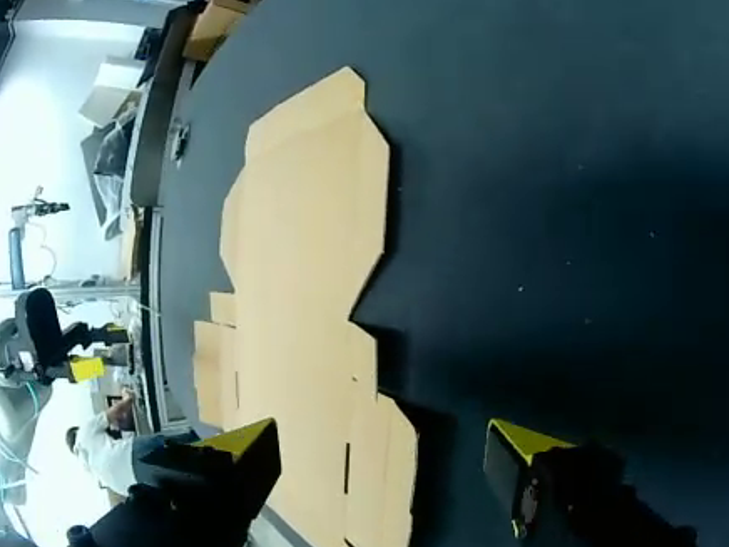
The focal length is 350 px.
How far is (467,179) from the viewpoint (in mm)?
163

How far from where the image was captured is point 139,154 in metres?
1.56

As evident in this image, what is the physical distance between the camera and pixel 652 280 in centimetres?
9.9

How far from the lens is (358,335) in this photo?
210 mm

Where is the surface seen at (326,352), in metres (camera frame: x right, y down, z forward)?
(-0.026, 0.055, 0.240)

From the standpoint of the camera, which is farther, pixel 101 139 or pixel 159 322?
pixel 101 139

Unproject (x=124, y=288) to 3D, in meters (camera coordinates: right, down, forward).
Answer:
(-1.029, 0.050, 1.254)

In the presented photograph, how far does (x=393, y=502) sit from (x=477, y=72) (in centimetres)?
24.7

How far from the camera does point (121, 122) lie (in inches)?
91.81

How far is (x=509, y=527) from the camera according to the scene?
0.431 ft

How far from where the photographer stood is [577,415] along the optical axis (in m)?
0.12

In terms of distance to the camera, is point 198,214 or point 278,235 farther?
point 198,214

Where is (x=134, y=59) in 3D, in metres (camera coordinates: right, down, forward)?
(-2.062, -1.938, 2.208)

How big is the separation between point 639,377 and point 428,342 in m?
0.11

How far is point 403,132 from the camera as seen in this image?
195 millimetres

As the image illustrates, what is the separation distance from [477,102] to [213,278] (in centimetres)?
37.7

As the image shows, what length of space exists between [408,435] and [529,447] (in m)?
0.10

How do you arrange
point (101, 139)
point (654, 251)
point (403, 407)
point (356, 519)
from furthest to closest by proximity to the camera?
point (101, 139)
point (356, 519)
point (403, 407)
point (654, 251)

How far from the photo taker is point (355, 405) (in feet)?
0.71

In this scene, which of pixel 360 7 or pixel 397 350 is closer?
pixel 397 350

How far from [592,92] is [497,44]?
0.06 meters

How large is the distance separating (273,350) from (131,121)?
317.8 cm

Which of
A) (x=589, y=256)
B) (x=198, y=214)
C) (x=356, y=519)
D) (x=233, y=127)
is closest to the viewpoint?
(x=589, y=256)
